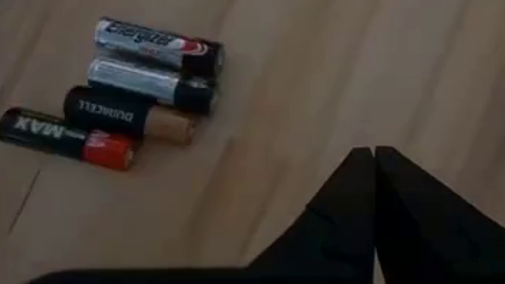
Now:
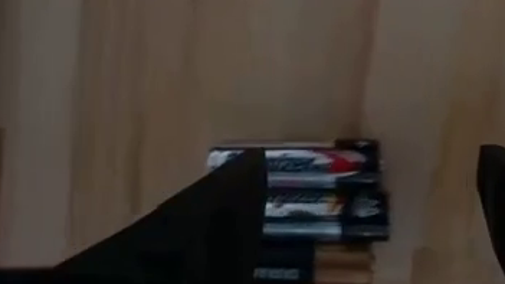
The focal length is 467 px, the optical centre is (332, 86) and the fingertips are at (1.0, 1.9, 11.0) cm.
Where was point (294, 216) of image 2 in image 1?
[145, 72]
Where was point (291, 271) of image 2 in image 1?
[127, 114]
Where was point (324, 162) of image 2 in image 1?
[179, 42]
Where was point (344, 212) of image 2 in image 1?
[181, 81]
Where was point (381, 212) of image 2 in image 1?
[209, 89]
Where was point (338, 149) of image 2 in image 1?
[193, 39]
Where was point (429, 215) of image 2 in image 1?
[245, 113]
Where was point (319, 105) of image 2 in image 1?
[191, 14]
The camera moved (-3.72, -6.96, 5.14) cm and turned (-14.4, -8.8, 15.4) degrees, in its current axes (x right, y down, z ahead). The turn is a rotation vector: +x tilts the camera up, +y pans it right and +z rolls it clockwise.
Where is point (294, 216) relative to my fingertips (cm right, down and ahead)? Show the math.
Match in image 1: (145, 72)
Lens distortion: small
Without the rotation = (145, 72) rotated by (14.4, 8.8, -15.4) degrees = (207, -3)
Parallax in y = -3 - 216 = -219 px
Pixels from centre = -3 - 86 = -89 px
Depth = (focal length * move down - pixels from centre * move ahead) / parallax = (467 * (-6.96) - (-89) * 5.14) / (-219) = (-3250.32 - (-457.46)) / (-219) = -2792.86 / (-219) = 12.8 cm
Right of the camera = (x - centre x) * depth / focal length = (294 - 332) * 12.8 / 467 = -1.0 cm
Down from the camera = (y - centre y) * depth / focal length = (216 - 86) * 12.8 / 467 = 3.6 cm
From the fingertips = (right, down, depth) - fingertips = (-1.0, 3.6, 12.8) - (1.0, 1.9, 11.0) = (-2.0, 1.7, 1.8) cm
Would closing now pinch that exact spot? no
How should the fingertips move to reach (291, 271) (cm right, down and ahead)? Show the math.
Match in image 1: (127, 114)
Lens distortion: small
Without the rotation = (127, 114) rotated by (14.4, 8.8, -15.4) degrees = (205, 40)
Parallax in y = 40 - 271 = -231 px
Pixels from centre = 40 - 86 = -46 px
Depth = (focal length * move down - pixels from centre * move ahead) / parallax = (467 * (-6.96) - (-46) * 5.14) / (-231) = (-3250.32 - (-236.44)) / (-231) = -3013.88 / (-231) = 13.0 cm
Right of the camera = (x - centre x) * depth / focal length = (291 - 332) * 13.0 / 467 = -1.1 cm
Down from the camera = (y - centre y) * depth / focal length = (271 - 86) * 13.0 / 467 = 5.1 cm
From the fingertips = (right, down, depth) - fingertips = (-1.1, 5.1, 13.0) - (1.0, 1.9, 11.0) = (-2.1, 3.2, 2.0) cm
Would closing now pinch that exact spot? no
